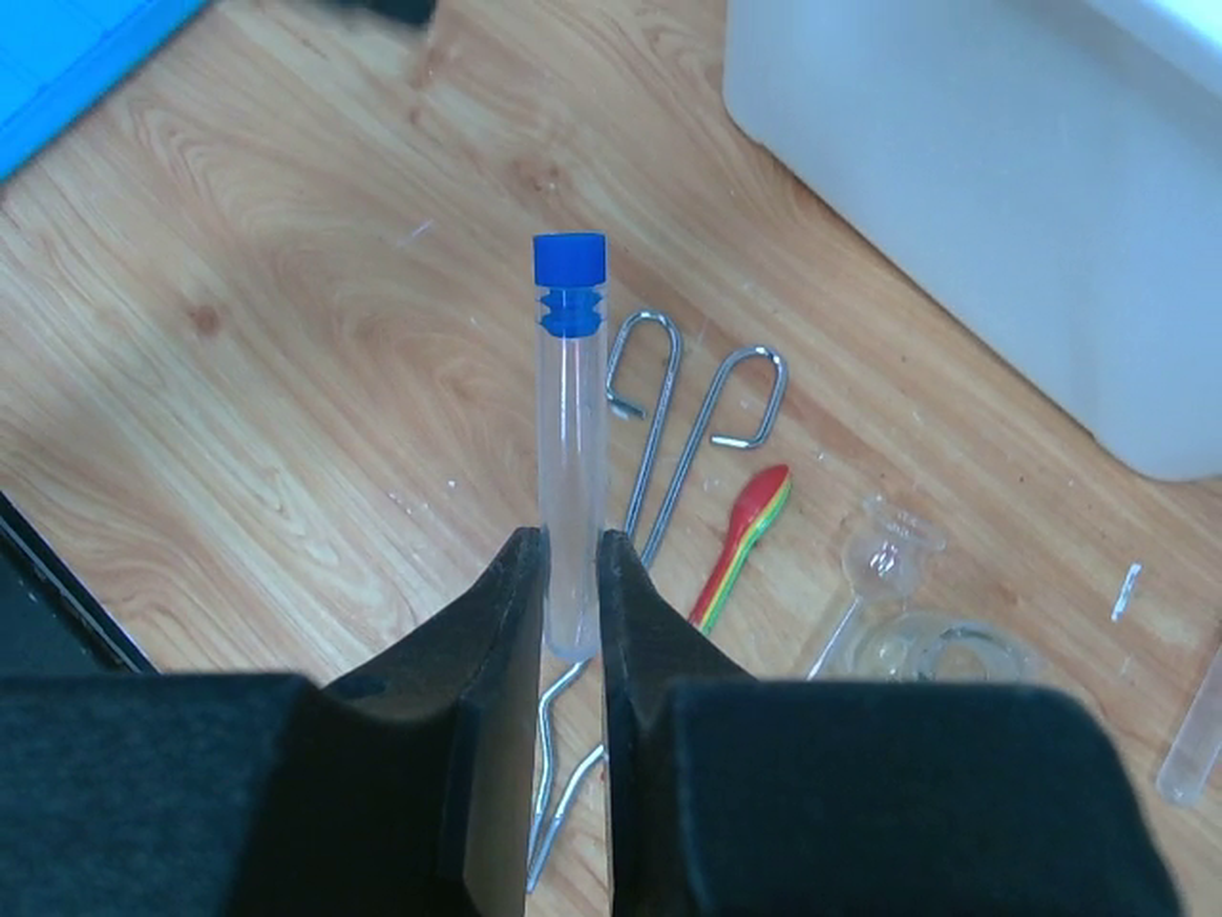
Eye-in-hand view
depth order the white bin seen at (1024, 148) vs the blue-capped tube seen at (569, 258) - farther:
the white bin
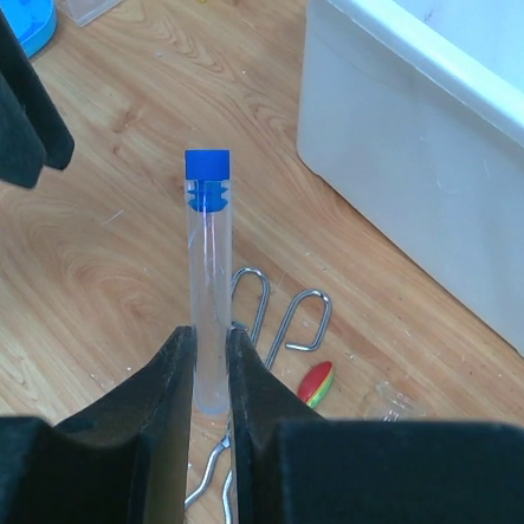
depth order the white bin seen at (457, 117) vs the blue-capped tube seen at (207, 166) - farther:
the white bin
